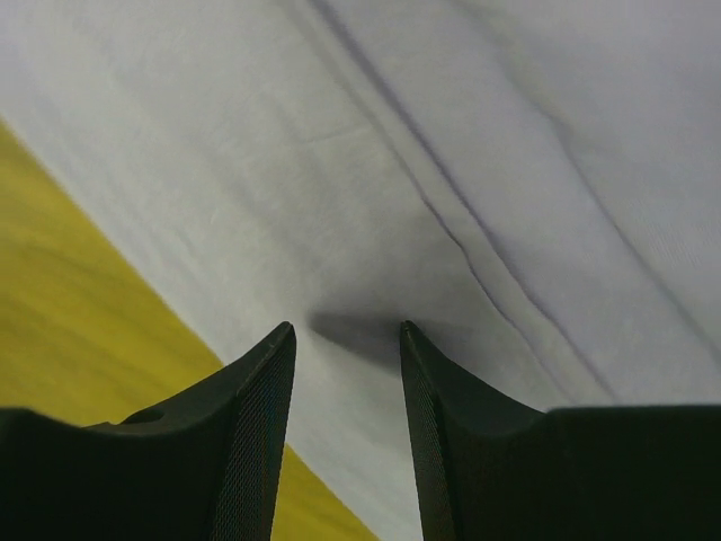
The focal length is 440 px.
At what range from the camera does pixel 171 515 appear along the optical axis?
0.061 metres

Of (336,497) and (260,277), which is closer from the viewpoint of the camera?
(260,277)

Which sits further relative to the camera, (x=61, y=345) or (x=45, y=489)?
(x=61, y=345)

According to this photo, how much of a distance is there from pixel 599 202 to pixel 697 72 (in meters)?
0.034

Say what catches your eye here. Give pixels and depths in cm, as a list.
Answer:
- lavender cloth (451, 135): 12.0 cm

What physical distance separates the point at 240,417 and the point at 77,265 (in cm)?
16.3

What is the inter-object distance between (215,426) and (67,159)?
15.7cm

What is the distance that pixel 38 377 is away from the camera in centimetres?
26.0

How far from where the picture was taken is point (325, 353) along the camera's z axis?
0.170 meters

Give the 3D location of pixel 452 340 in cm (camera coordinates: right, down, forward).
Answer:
(2.9, 2.3, 14.7)

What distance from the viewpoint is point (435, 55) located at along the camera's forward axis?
0.373 feet

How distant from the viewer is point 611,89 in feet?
0.338

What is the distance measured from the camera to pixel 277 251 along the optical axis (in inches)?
6.19

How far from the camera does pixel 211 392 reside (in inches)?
3.50

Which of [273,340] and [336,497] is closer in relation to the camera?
[273,340]

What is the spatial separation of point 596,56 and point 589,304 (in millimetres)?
65

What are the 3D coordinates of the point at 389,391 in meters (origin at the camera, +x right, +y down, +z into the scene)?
(0.010, 0.045, 0.166)

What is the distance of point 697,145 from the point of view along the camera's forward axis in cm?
10.2
